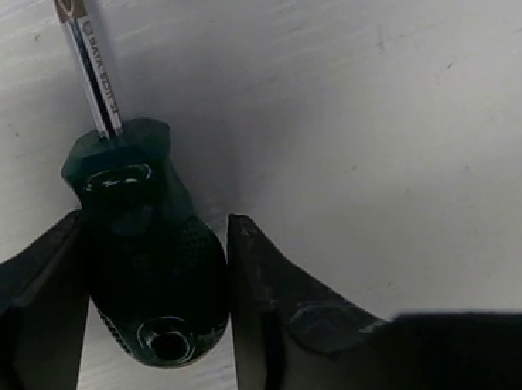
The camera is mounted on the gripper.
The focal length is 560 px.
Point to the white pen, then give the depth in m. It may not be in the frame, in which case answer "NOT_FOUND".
NOT_FOUND
